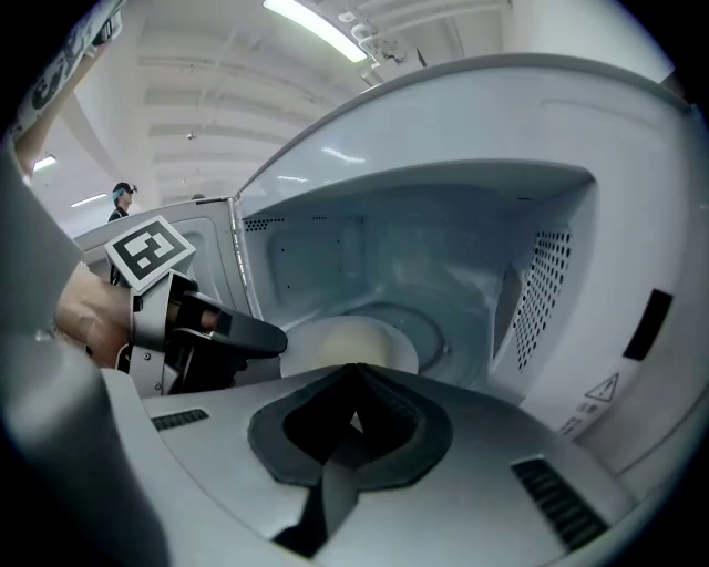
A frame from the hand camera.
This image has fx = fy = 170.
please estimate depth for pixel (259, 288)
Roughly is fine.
23 centimetres

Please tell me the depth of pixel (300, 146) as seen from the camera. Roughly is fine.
8 centimetres

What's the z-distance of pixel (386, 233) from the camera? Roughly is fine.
35 centimetres

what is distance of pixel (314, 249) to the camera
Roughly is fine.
30 centimetres

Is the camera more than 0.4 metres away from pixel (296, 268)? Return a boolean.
false

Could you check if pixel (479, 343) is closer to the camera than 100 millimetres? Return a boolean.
false

